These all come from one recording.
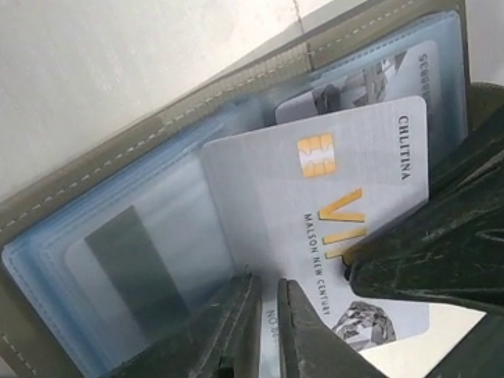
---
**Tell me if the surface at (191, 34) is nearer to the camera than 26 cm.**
yes

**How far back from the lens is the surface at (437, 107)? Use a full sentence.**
Seen from the camera, the surface at (437, 107) lies at a depth of 16.7 cm.

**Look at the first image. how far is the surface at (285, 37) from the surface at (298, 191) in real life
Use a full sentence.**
Taking depth into account, the surface at (298, 191) and the surface at (285, 37) are 4.2 cm apart.

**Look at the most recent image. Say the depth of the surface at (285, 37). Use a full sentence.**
The depth of the surface at (285, 37) is 14.8 cm.

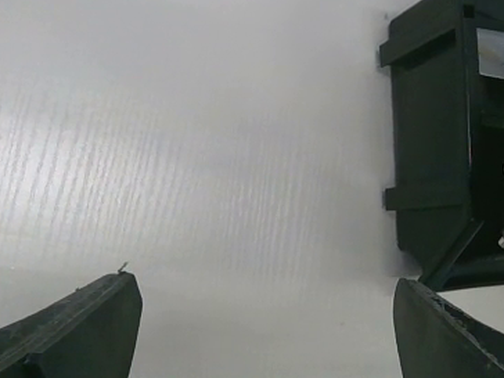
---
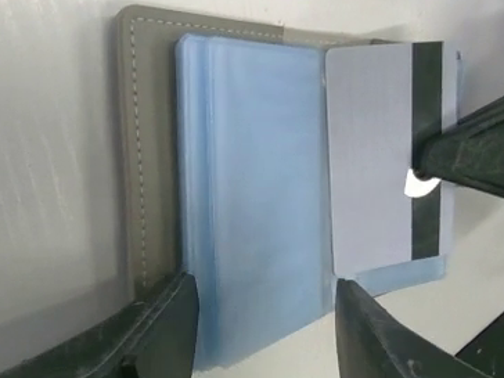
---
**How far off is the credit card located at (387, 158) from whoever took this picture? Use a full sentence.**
The credit card located at (387, 158) appears at a camera distance of 20.1 cm.

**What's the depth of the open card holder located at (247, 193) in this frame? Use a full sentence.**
The open card holder located at (247, 193) lies at roughly 17.1 cm from the camera.

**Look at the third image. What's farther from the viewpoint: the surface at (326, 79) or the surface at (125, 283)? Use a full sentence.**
Of the surface at (326, 79) and the surface at (125, 283), the one farther from the camera is the surface at (326, 79).

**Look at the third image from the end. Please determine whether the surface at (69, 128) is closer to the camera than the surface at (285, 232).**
yes

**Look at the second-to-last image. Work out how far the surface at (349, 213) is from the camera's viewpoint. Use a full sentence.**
From the lens, the surface at (349, 213) is about 33.1 cm away.

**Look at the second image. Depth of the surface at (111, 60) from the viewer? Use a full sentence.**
The camera sees the surface at (111, 60) at a depth of 29.9 cm.

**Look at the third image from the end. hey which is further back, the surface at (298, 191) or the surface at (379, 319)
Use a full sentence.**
Comparing the surface at (379, 319) and the surface at (298, 191), the more distant object is the surface at (379, 319).

